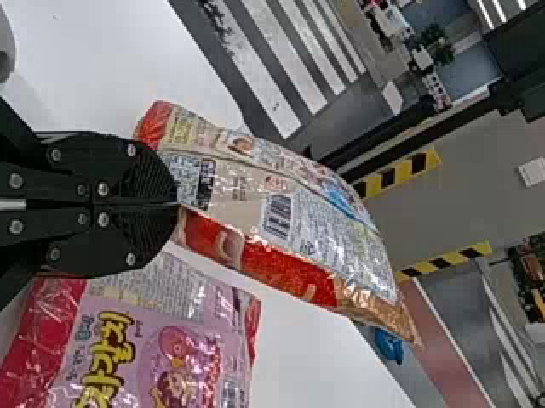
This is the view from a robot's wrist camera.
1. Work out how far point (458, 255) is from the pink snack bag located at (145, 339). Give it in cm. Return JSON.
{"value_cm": 221.4}
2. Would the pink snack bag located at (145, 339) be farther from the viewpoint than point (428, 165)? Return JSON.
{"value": false}
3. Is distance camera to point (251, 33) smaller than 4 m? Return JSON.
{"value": true}
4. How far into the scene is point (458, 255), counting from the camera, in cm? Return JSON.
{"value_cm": 213.4}
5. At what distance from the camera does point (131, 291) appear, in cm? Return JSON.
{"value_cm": 29.6}
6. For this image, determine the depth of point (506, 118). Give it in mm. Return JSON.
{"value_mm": 1768}
